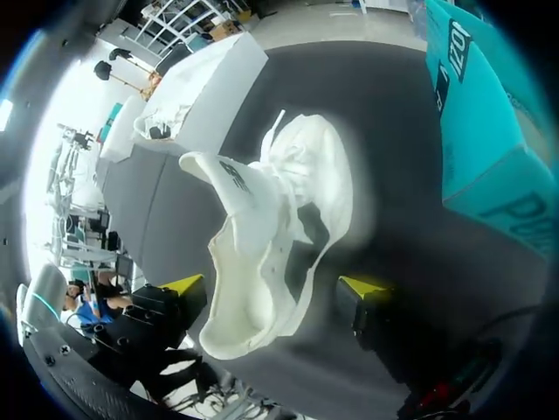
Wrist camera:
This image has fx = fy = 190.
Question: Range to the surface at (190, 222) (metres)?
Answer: about 0.334 metres

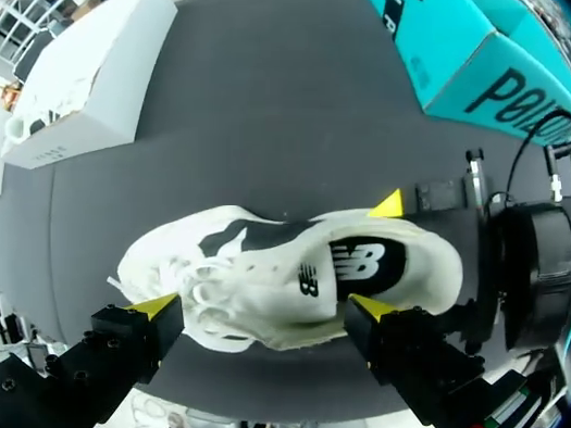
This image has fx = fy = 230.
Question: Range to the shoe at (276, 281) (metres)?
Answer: about 0.130 metres

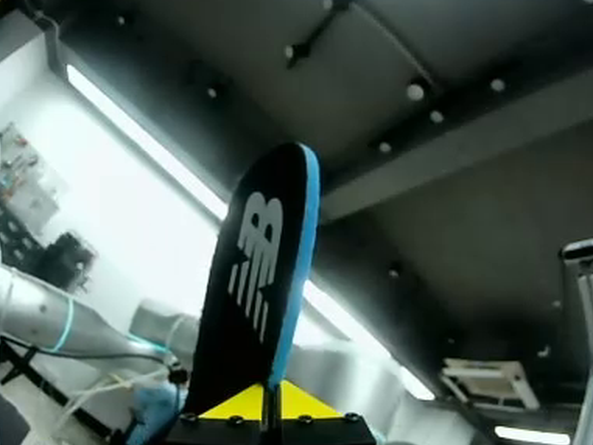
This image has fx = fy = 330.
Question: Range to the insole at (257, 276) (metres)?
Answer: about 0.140 metres

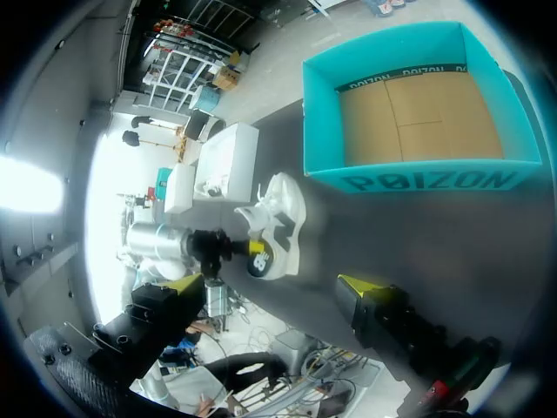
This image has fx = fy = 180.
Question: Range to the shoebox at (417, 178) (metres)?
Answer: about 0.206 metres

